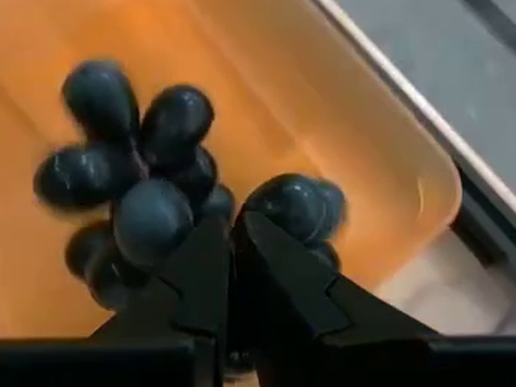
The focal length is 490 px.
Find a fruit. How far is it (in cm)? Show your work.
Location: (177, 121)
Edge pixels: (149, 165), (197, 89)
Size in the image = √((197 − 149)² + (165 − 89)²) = 90 px
Physical size ≈ 2.3 cm
Distance from the camera = focal length × physical size ÷ size in the image = 490 × 2.3 ÷ 90 = 12.5 cm
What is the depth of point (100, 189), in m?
0.121
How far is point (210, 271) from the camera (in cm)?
7.6
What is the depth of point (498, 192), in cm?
24.0
